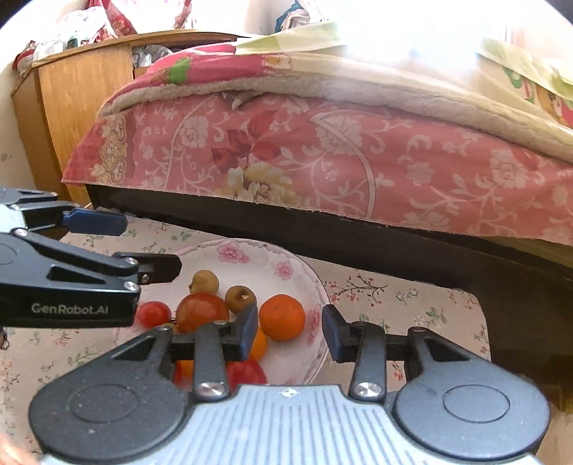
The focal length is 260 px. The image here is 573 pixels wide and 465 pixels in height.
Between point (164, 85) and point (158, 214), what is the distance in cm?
17.8

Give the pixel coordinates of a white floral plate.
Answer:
(247, 252)

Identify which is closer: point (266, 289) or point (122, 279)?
point (122, 279)

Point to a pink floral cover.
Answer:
(322, 161)

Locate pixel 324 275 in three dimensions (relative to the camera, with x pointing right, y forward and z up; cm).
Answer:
(3.6, 26.3, -2.7)

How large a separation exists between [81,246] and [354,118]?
393 mm

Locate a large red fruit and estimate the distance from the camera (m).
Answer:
[202,311], 0.186 m

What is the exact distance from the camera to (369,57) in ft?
0.648

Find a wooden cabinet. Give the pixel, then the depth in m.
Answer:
[79, 107], 0.524 m

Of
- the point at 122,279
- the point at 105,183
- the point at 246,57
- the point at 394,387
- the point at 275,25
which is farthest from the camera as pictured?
the point at 275,25

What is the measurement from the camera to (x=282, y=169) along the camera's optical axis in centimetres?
25.3

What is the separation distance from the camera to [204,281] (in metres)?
0.227

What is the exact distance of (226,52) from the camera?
23.3cm

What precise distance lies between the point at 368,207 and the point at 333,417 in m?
0.211

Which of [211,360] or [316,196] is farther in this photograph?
[316,196]

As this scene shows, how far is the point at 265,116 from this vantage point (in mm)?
240

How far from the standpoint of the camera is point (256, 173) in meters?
0.263

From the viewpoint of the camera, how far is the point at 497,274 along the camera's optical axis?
0.216 meters

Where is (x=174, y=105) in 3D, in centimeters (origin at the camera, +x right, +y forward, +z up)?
(-13.8, 27.2, 17.5)

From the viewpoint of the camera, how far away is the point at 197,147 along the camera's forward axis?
276mm

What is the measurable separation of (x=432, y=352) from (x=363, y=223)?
18.1cm
